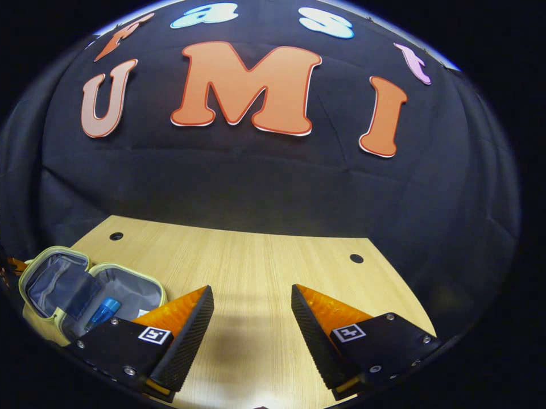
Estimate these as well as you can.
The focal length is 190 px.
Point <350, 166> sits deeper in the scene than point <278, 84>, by 14.3cm.
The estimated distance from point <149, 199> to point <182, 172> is 17.6cm.
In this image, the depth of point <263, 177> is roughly 49.4cm.
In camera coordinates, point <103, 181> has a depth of 42.8cm.
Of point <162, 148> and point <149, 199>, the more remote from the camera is point <149, 199>.
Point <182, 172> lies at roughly 46.1cm from the camera.
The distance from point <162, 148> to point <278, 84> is 35.6cm.
